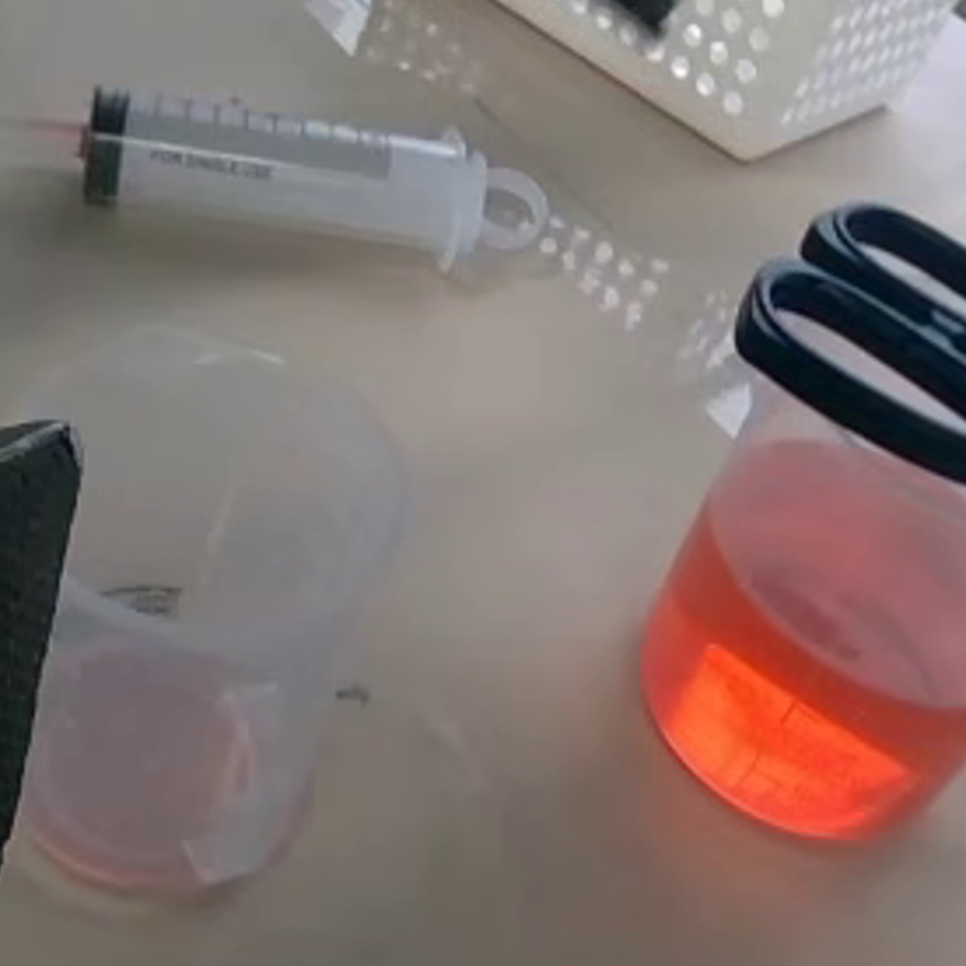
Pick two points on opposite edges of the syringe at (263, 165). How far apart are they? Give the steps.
Physical size ≈ 16.8 cm
Edge pixels: (54, 127), (543, 216)
Size in the image = sqrt((543 - 54)^2 + (216 - 127)^2) = 497 px
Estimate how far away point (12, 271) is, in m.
0.40
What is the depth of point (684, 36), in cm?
54.0
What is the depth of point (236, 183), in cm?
40.9
